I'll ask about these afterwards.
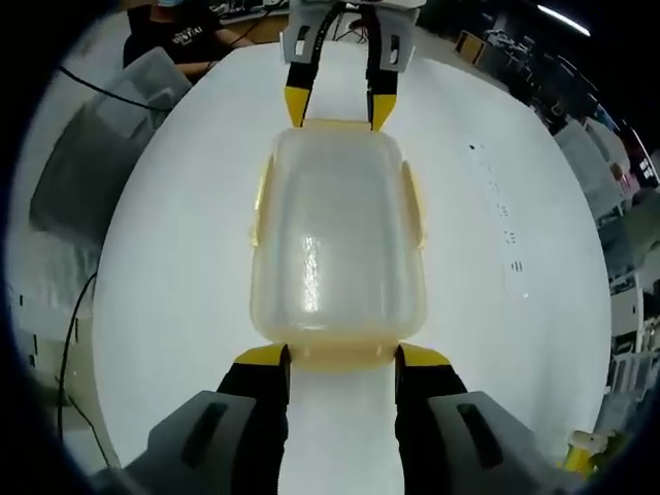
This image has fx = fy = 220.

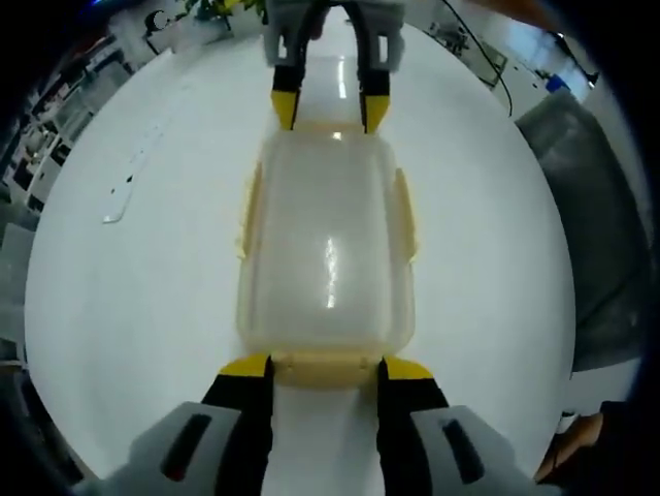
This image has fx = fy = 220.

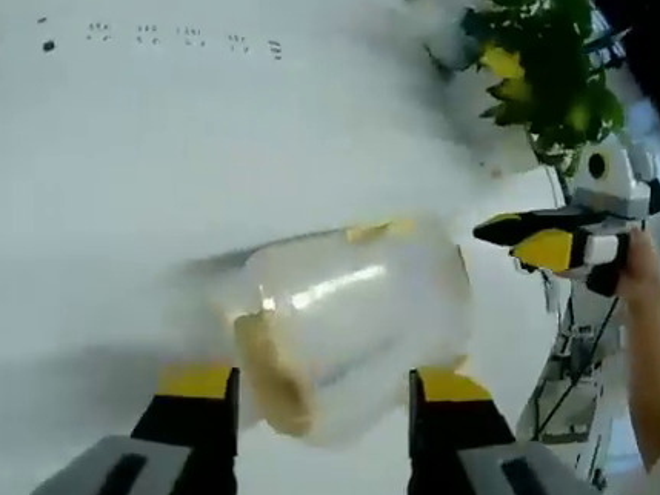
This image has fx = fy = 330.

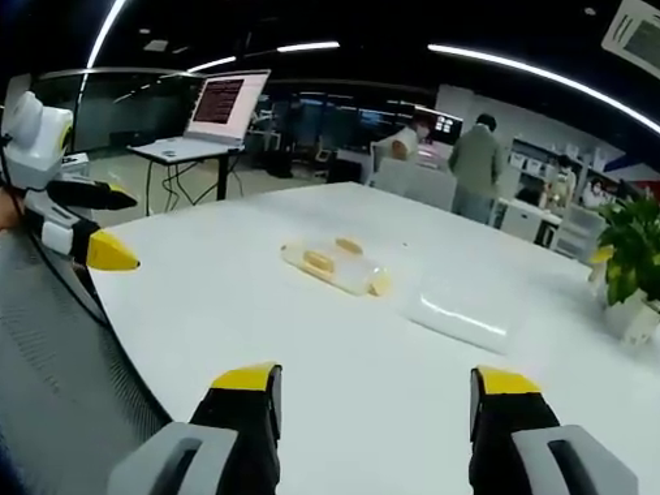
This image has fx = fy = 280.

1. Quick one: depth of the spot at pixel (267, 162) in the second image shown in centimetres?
15.1 centimeters.
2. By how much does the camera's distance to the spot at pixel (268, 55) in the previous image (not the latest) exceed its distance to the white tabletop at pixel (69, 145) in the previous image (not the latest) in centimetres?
11.6 centimeters.
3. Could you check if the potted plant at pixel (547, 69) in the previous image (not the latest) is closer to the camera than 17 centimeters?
No.
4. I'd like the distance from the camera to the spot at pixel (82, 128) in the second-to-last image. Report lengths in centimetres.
14.7 centimeters.
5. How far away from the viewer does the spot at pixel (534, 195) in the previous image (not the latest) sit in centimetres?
77.7 centimeters.
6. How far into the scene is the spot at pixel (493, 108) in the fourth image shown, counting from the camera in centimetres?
414.1 centimeters.
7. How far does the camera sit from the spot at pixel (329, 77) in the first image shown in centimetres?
33.4 centimeters.
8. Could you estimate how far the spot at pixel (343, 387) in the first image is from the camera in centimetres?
17.0 centimeters.
